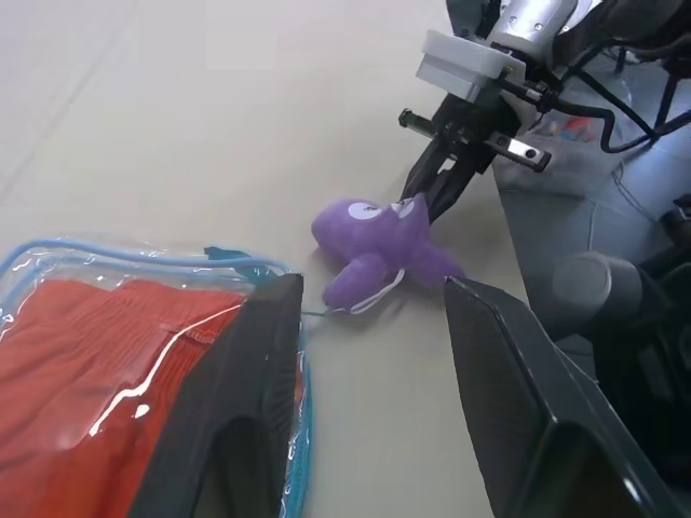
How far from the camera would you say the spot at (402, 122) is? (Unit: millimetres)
323 millimetres
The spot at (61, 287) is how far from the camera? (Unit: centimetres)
27.6 centimetres
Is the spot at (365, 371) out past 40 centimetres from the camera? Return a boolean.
False
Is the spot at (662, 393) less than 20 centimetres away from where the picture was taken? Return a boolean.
False
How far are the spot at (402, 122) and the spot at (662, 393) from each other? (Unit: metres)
0.337 metres
